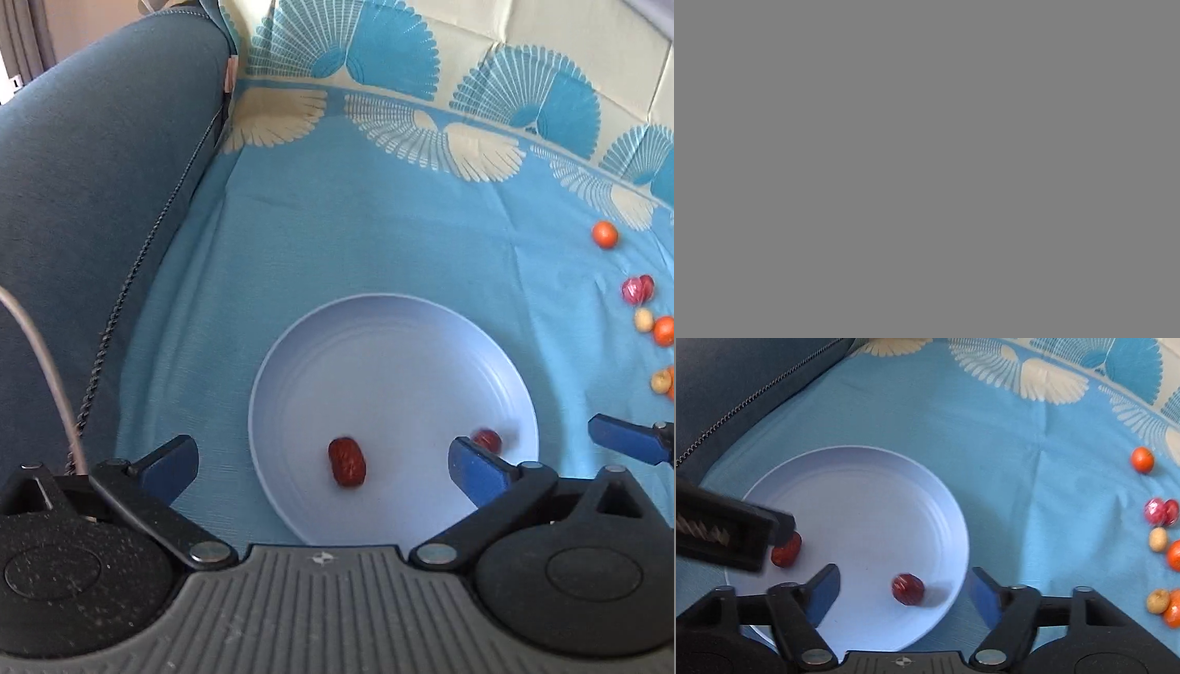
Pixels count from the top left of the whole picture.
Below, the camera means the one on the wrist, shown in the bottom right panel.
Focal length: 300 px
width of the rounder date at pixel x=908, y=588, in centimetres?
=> 2.4 cm.
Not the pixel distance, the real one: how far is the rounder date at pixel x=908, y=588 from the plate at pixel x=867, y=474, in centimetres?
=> 12.5 cm.
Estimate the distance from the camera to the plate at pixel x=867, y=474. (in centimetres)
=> 27.9 cm.
